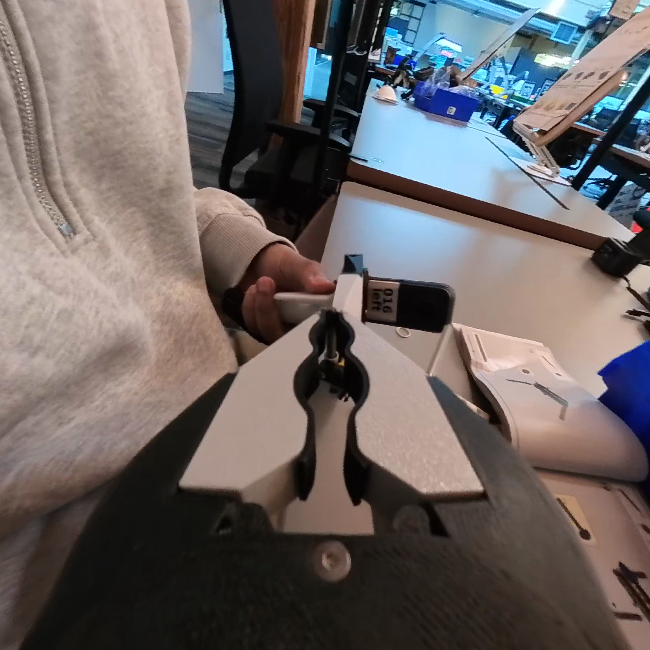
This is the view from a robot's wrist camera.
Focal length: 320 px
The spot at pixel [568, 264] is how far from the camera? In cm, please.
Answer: 63.0 cm
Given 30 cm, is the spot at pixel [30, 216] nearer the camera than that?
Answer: yes
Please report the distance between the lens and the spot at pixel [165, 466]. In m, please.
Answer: 0.068 m
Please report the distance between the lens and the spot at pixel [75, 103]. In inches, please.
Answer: 6.0 in
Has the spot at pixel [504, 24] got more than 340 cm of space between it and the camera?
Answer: yes
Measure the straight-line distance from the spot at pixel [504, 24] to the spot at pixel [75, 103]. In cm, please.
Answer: 648.6 cm
